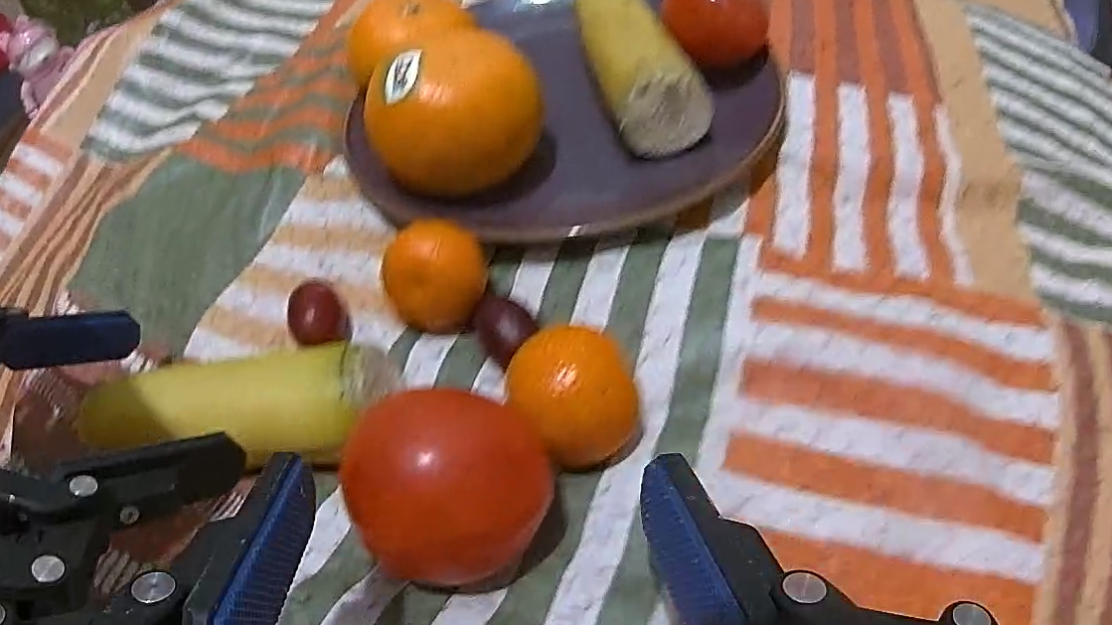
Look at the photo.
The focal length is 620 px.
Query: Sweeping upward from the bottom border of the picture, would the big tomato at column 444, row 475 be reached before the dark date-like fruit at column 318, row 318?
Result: yes
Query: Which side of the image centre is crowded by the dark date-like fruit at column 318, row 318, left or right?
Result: left
